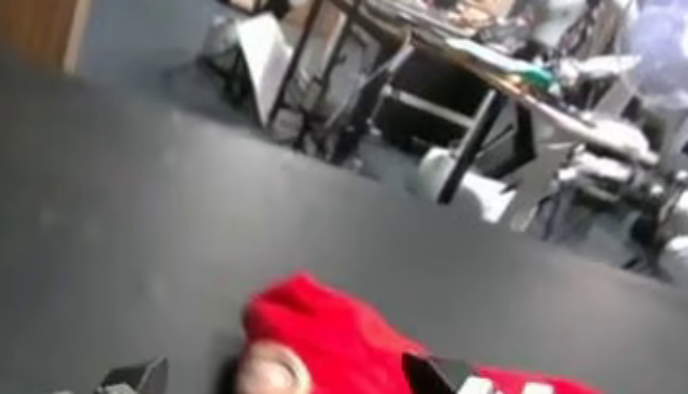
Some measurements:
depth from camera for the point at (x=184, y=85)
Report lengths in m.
3.224m

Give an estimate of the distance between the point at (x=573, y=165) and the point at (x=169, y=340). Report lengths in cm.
207.0cm

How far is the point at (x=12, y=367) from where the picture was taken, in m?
0.223m

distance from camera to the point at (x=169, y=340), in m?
0.280m

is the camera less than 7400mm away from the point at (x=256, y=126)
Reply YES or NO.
YES

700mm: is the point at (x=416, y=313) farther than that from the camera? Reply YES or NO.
NO

